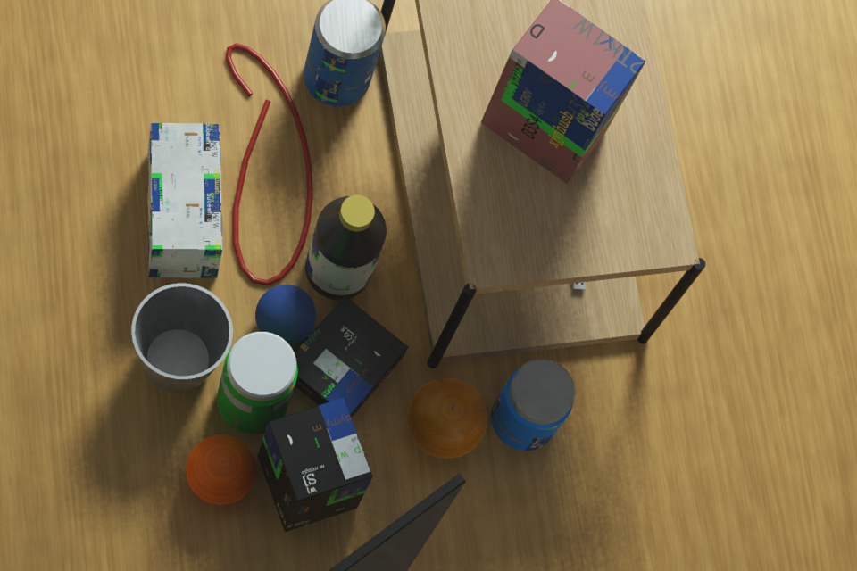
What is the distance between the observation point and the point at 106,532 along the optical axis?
2137 mm

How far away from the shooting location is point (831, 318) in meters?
2.309

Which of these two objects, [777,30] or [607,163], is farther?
[777,30]

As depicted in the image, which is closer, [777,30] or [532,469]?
[532,469]

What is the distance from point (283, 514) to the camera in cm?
213.8

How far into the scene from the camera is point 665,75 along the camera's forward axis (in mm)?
2368

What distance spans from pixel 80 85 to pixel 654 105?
560 mm

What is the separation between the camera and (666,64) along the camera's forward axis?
7.781ft

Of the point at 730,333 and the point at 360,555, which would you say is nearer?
the point at 360,555

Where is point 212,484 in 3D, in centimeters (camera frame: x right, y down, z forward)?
(-19.2, 17.8, 211.2)

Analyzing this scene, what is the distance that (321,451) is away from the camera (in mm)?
2067

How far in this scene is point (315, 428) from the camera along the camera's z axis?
6.799 ft

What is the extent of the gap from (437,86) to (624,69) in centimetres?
20.8

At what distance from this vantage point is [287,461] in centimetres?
205.9

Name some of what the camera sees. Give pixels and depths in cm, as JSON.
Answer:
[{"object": "ball", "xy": [287, 313], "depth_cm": 217.0}, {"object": "can", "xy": [344, 51], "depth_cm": 219.1}]

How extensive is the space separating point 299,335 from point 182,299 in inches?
4.48

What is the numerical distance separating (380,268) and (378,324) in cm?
7.2

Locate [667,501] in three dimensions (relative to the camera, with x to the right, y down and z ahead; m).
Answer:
(0.224, 0.203, 2.224)
